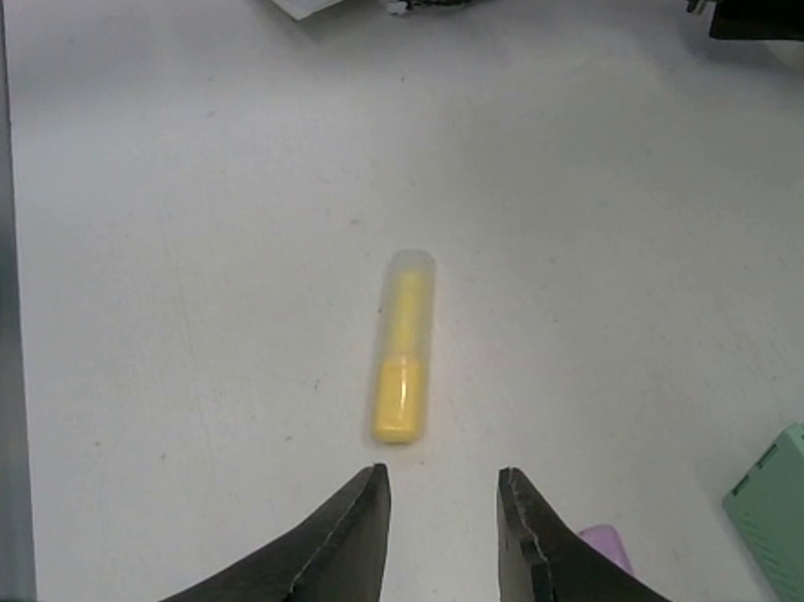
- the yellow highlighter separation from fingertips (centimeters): 25.1
